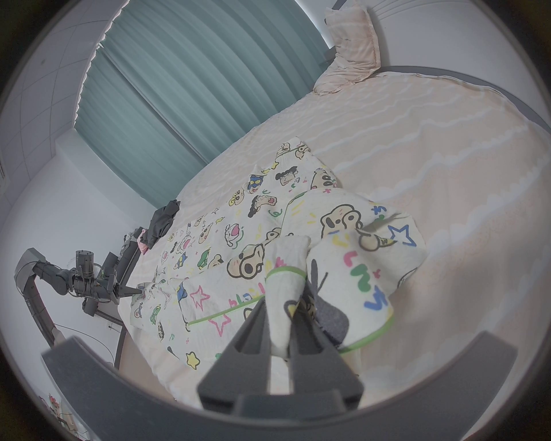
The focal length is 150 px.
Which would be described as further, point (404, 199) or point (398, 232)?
point (404, 199)

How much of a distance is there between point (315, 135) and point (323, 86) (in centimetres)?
57.2

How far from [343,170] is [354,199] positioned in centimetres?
8.2

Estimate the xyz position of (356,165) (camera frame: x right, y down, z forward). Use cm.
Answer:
(11.0, -7.5, 18.0)

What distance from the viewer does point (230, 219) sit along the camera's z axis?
28.0 centimetres

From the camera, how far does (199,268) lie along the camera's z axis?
24.9 centimetres

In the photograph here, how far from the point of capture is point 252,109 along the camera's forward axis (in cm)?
121.6

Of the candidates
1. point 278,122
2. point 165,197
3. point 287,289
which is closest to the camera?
point 287,289

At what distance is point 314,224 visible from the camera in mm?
141

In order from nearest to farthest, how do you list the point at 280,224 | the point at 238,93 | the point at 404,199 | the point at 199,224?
the point at 404,199
the point at 280,224
the point at 199,224
the point at 238,93

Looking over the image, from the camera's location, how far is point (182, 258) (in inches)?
12.50

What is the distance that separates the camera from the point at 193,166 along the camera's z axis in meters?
1.664

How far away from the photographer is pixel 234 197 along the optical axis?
0.313 m

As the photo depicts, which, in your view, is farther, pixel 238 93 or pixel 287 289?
pixel 238 93

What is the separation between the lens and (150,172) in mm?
1682

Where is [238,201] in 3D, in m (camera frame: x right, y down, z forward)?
(-0.075, -0.040, 0.300)

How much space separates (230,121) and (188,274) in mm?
1544

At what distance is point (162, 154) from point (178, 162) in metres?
0.245

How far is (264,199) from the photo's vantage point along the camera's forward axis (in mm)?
243

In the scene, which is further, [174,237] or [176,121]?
[176,121]

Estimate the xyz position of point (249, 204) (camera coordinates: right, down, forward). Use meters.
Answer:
(-0.048, -0.030, 0.272)

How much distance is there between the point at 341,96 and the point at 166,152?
1.974 meters

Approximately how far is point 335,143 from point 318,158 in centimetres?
5.0
